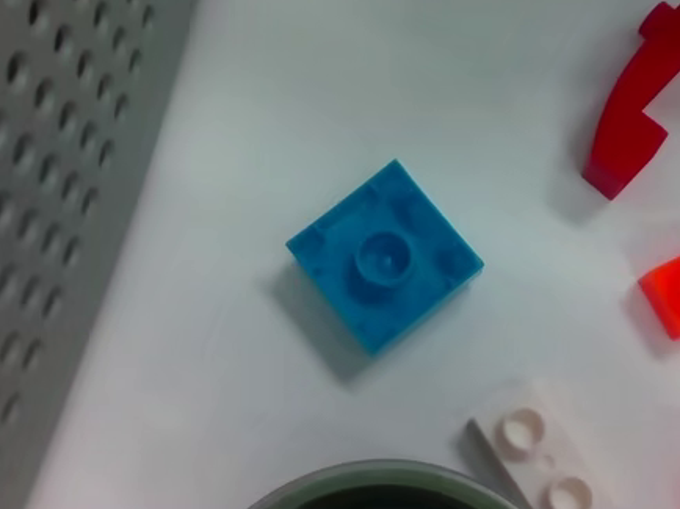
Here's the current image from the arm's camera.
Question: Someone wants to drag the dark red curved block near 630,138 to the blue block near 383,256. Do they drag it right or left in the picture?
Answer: Left.

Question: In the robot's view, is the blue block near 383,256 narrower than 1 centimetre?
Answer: No.

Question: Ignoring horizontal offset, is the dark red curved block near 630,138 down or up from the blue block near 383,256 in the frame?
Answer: Up.

